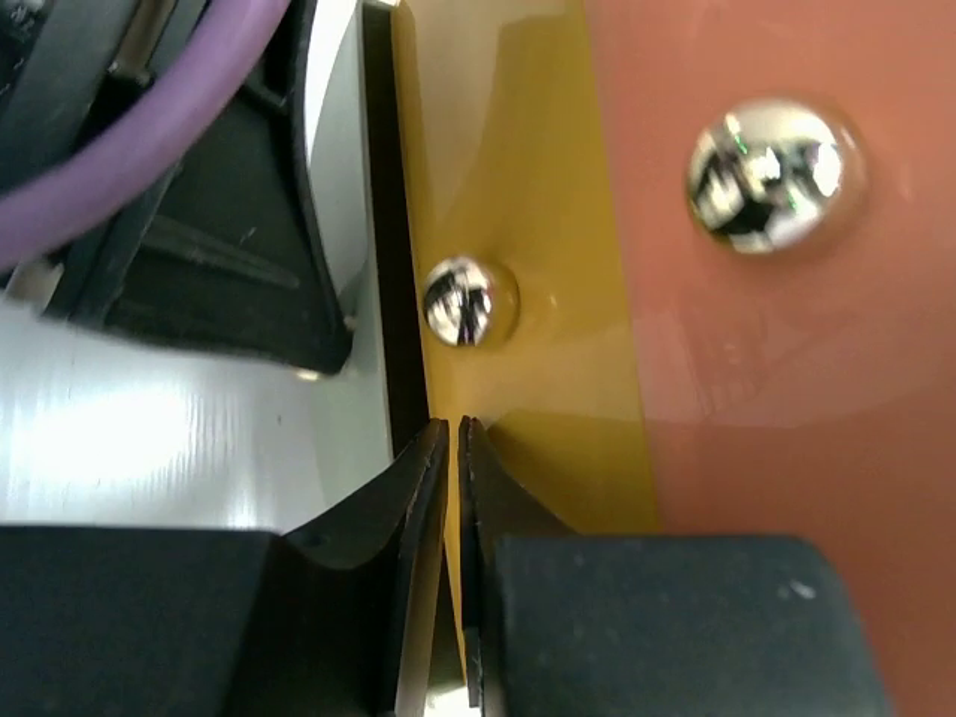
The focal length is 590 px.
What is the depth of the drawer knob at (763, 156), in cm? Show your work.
Physical span ~ 2.3 cm
Endpoints: (737, 106), (806, 238)
Apparent span = sqrt((806 - 737)**2 + (238 - 106)**2) = 149 px
Depth = focal length * physical span / apparent span = 590 * 2.3 / 149 = 9.1 cm
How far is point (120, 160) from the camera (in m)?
0.07
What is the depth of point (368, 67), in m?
0.18
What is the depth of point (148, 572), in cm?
3.3
